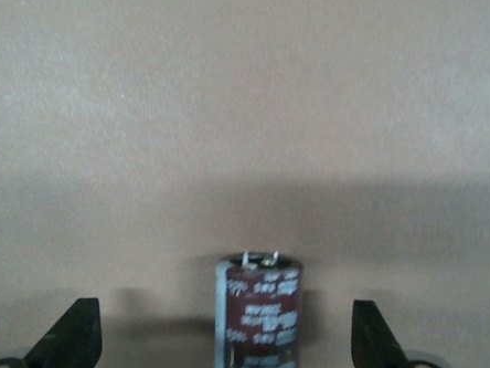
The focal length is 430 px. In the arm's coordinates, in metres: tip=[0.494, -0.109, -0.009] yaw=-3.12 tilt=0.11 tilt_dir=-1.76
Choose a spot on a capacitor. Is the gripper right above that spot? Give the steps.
Capacitor: pixel (257, 288)
Where the gripper would land: (226, 323)
Gap right in the image ≈ 0.011 m
Gap up in the image ≈ 0.022 m
Image right, in the arm's axes = (cos(yaw), sin(yaw)) = (cos(-3.12), sin(-3.12)) = (-1.000, -0.022)
Image up, in the arm's axes = (-sin(yaw), cos(yaw)) = (0.022, -1.000)
Move = gap right · image right + gap up · image up = 0.011 · (-1.000, -0.022) + 0.022 · (0.022, -1.000) = (-0.011, -0.022) m
Target = tip + move = (0.494, -0.109) + (-0.011, -0.022) = (0.483, -0.131) m
Length of the move = √((-0.011)² + (-0.022)²) = 0.025 m
Lined up (within 0.02 m)? 0.025 ≥ 0.02, so no
